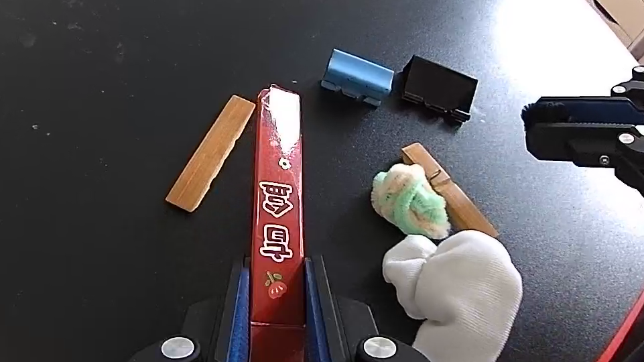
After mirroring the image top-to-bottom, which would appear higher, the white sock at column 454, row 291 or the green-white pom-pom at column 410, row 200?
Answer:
The white sock.
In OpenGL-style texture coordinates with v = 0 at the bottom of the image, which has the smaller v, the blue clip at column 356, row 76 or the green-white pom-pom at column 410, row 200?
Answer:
The green-white pom-pom.
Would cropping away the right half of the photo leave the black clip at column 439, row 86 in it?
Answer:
No.
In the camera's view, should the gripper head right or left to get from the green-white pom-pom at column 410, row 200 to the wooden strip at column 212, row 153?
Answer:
Left.
